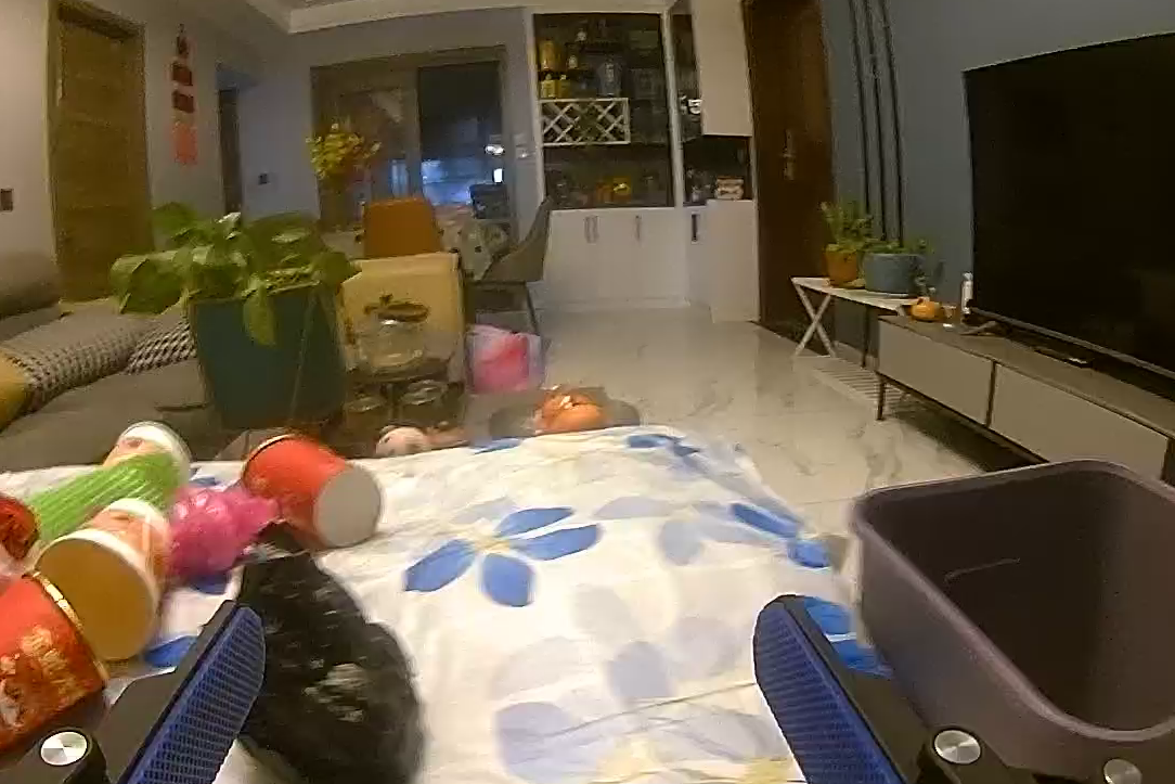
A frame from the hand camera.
(1) Not the length, the width: how wide is the red paper cup at (332,500)? (Unit: cm) Roughly is fine.
Solution: 5
(2) How far are the grey bin at (1066,646) and the red paper cup at (332,500) from each other? (Unit: cm) Roughly is fine.
Solution: 51
